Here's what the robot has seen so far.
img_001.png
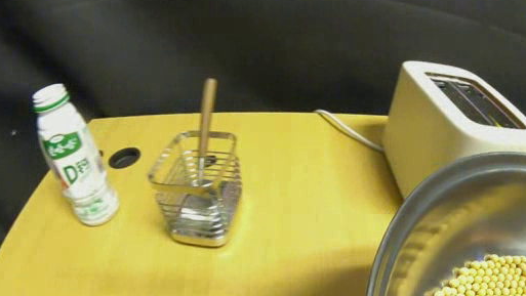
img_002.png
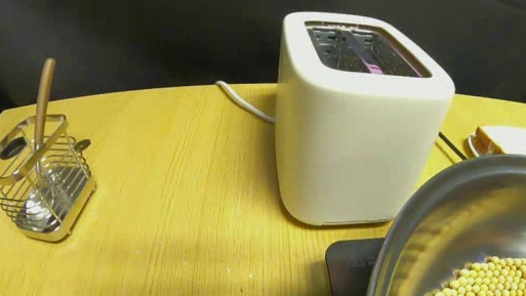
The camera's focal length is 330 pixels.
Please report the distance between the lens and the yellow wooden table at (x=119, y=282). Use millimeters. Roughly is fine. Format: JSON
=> {"estimate_mm": 255}
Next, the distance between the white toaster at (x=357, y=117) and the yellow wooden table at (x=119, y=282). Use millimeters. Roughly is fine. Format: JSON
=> {"estimate_mm": 252}
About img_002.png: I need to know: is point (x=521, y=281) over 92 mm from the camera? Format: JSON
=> {"estimate": true}
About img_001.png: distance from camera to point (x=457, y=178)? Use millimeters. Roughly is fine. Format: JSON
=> {"estimate_mm": 166}
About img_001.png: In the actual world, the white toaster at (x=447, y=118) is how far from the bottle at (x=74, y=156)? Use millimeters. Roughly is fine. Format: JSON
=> {"estimate_mm": 403}
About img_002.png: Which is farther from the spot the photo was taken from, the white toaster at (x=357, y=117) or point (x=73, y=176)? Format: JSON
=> {"estimate": "point (x=73, y=176)"}
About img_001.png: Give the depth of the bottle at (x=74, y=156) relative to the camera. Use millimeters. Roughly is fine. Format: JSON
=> {"estimate_mm": 330}
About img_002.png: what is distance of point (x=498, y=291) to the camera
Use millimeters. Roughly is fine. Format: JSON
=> {"estimate_mm": 158}
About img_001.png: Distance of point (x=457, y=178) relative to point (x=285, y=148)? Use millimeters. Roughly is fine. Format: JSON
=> {"estimate_mm": 379}
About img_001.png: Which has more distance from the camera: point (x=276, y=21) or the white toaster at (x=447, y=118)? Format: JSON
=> {"estimate": "point (x=276, y=21)"}
